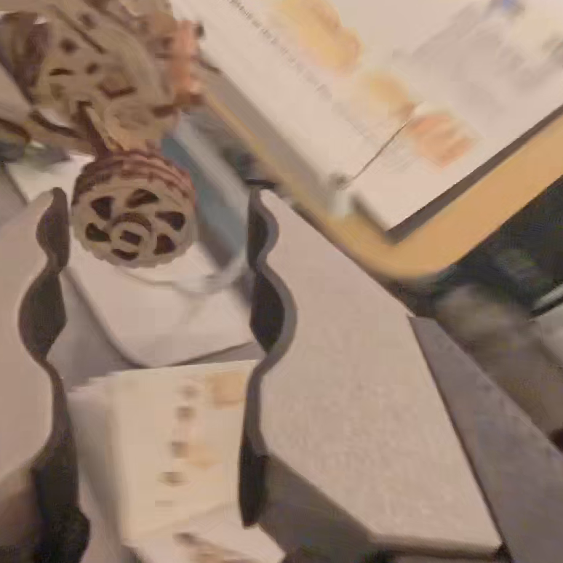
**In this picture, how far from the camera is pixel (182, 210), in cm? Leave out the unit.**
13.8

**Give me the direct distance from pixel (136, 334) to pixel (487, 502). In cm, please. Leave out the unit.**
36.3

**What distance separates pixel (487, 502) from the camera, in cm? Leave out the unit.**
7.4

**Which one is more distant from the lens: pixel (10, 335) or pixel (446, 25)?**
pixel (446, 25)

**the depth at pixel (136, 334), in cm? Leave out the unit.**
41.2

